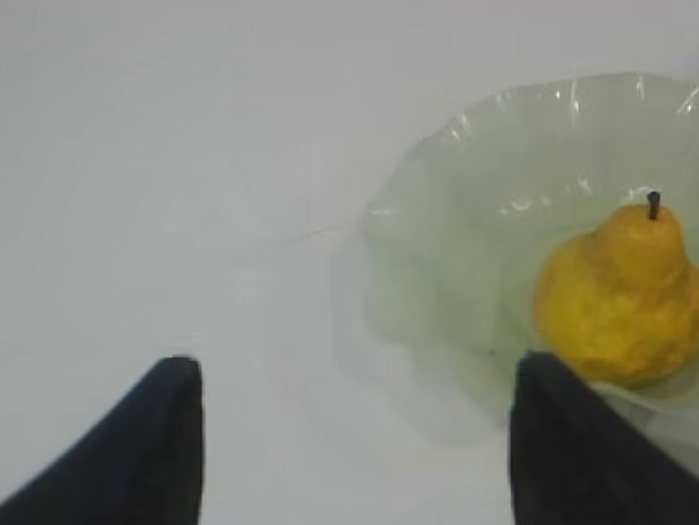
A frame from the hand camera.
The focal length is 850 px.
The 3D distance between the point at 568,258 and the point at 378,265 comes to 0.094 meters.
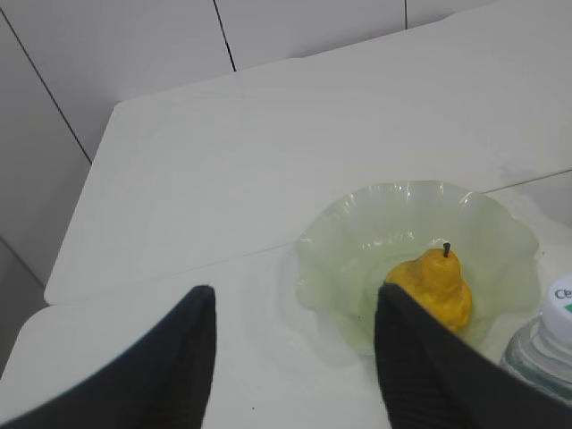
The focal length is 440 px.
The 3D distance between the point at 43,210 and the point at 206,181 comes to 0.662 meters.
